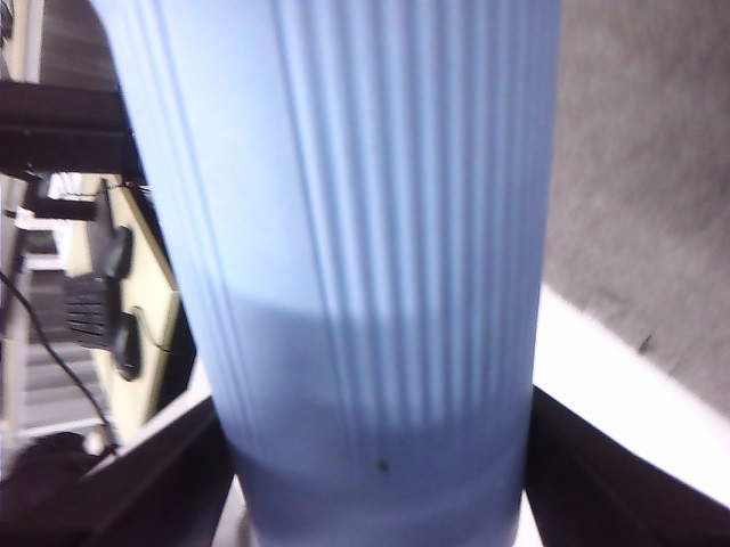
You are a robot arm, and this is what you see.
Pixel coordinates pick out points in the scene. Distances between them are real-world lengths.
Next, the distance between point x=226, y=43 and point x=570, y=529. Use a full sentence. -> A string stretched from point x=226, y=43 to point x=570, y=529 would measure 3.7 in.
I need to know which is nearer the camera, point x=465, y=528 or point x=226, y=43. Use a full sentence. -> Looking at point x=465, y=528 and point x=226, y=43, what sits nearer the lens is point x=226, y=43.
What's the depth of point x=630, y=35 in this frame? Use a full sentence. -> From where the picture was taken, point x=630, y=35 is about 9.7 in away.
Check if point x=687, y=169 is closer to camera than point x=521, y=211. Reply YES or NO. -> NO
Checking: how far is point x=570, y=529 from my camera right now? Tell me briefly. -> In camera coordinates, point x=570, y=529 has a depth of 3.6 in.
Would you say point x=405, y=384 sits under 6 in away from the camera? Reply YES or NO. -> YES
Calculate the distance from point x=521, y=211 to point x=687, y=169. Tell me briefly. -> From point x=521, y=211 to point x=687, y=169 it is 7.8 in.
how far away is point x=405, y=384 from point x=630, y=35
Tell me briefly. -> The estimated distance from point x=405, y=384 to point x=630, y=35 is 9.7 in.
